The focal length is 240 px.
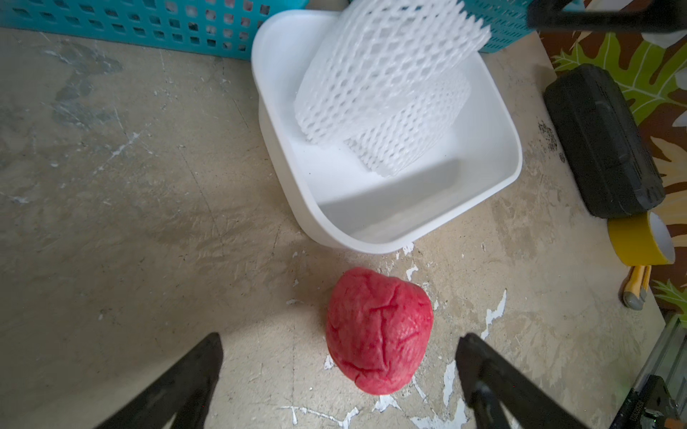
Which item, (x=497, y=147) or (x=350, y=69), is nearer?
(x=350, y=69)

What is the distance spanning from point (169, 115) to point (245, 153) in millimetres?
56

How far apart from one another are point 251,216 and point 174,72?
119 millimetres

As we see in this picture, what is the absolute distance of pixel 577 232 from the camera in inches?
15.25

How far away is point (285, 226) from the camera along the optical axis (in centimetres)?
18.9

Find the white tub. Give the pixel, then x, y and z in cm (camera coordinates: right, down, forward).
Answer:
(372, 212), at (2.8, 0.1, 22.4)

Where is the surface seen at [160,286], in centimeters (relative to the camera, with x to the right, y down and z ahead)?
(-11.1, 4.3, 14.8)

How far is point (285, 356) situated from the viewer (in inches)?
6.58

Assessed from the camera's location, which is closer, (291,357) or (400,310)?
(400,310)

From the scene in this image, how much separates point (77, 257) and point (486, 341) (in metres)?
0.336

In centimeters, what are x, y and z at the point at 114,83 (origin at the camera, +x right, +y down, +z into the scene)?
(-15.5, -8.2, 16.4)

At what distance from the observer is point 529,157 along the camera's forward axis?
380 millimetres

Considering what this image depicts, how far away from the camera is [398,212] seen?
236mm

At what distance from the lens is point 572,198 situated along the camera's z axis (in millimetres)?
408

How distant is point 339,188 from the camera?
0.215 metres

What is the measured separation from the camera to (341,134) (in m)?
0.195

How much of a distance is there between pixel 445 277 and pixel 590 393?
261 mm

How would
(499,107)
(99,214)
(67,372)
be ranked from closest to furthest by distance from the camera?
1. (67,372)
2. (99,214)
3. (499,107)
